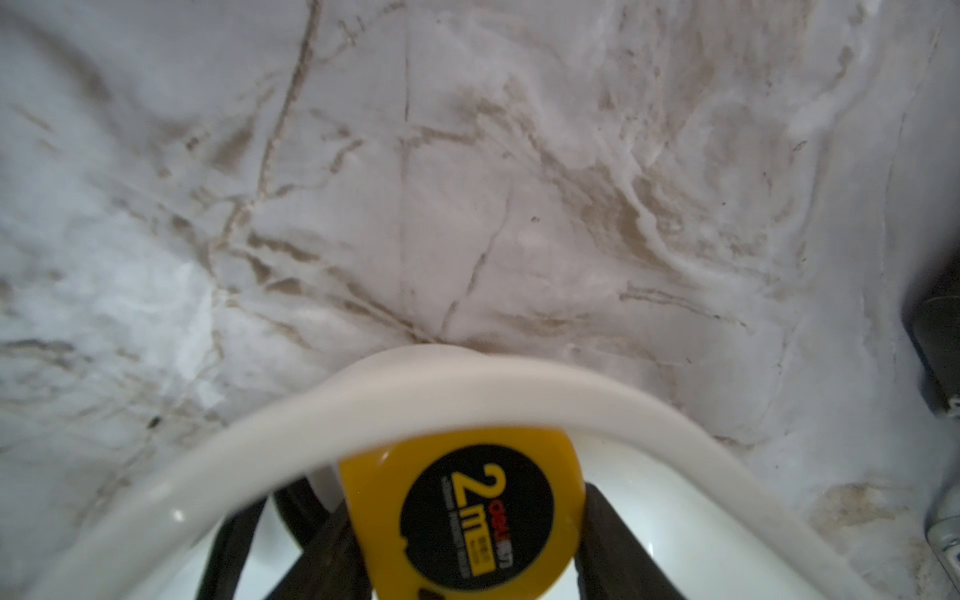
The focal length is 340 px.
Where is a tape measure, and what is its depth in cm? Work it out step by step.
Pixel: (465, 505)
Edge pixels: (349, 514), (582, 514)
Span in the image = 582 - 349 = 233 px
True span ≈ 5.3 cm
Depth = focal length × true span / span in the image = 340 × 5.3 / 233 = 7.7 cm
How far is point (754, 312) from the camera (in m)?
0.12
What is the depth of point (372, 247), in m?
0.09
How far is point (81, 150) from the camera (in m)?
0.07
